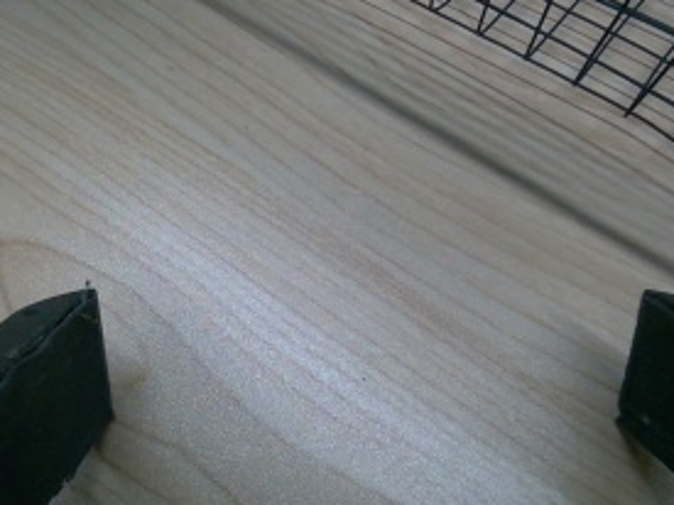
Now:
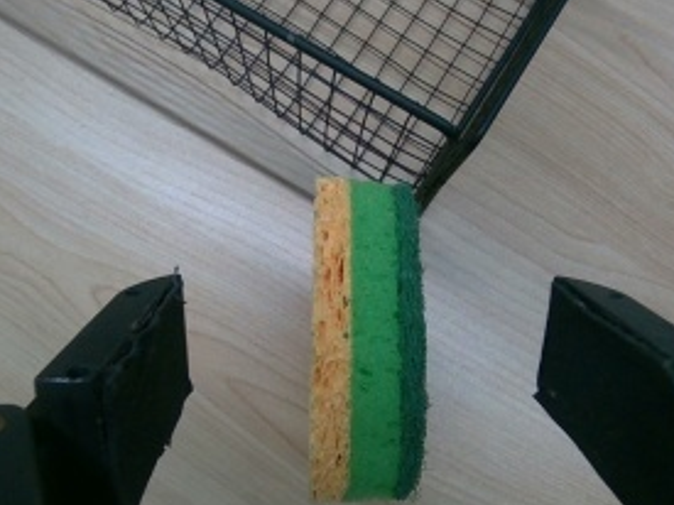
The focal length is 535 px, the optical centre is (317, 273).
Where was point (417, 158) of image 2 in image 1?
out of view
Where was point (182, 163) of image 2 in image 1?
[569, 284]
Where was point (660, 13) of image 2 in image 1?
out of view
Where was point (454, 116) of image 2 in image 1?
out of view
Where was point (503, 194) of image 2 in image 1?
out of view
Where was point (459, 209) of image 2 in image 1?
out of view
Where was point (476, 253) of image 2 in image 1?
out of view
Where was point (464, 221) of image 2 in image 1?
out of view
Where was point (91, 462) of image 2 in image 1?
on the gripper
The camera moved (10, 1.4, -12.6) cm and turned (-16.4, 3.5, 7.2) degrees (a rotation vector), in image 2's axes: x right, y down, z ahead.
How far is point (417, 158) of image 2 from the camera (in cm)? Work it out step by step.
In image 1: out of view, so can't triangulate
Depth by eye: about 23.0 cm
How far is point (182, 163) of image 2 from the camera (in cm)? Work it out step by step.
In image 1: (569, 284)
Lens distortion: small
Corrected for the turn = (569, 284) rotated by (16.4, -3.5, -7.2) degrees = (530, 99)
Parallax in x = 530 - 182 = 348 px
Pixels from centre = 530 - 317 = 213 px
Depth = (focal length * move right - pixels from centre * move ahead) / parallax = (535 * 10 - 213 * (-12.6)) / 348 = (5350 - (-2683.8)) / 348 = 8033.8 / 348 = 23.1 cm
